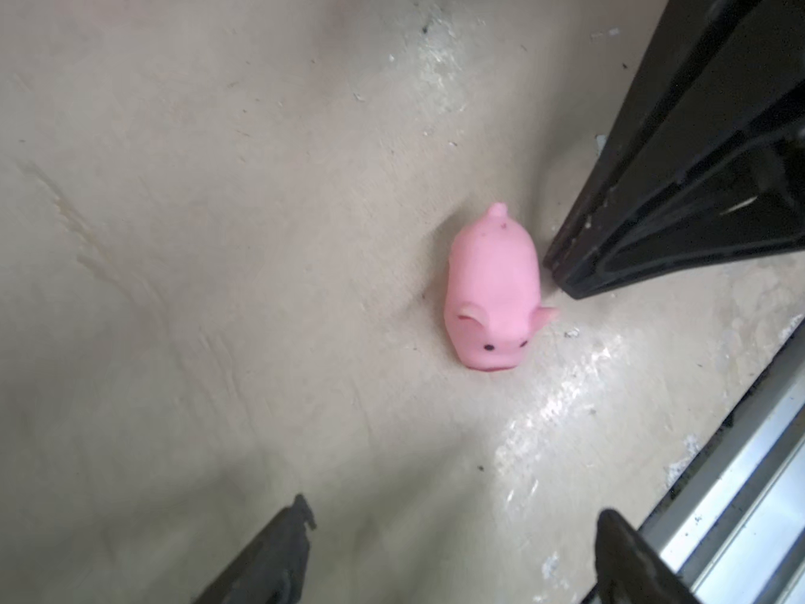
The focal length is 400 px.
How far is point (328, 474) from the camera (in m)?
0.127
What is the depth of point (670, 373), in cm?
15.7
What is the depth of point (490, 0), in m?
0.164
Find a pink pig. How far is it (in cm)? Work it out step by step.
Pixel: (492, 312)
Edge pixels: (444, 306), (538, 273)
Size in pixels = sqrt((538 - 444)**2 + (306 - 273)**2) = 100 px
Physical size ~ 3.1 cm
Distance = focal length * physical size / size in pixels = 400 * 3.1 / 100 = 12.4 cm
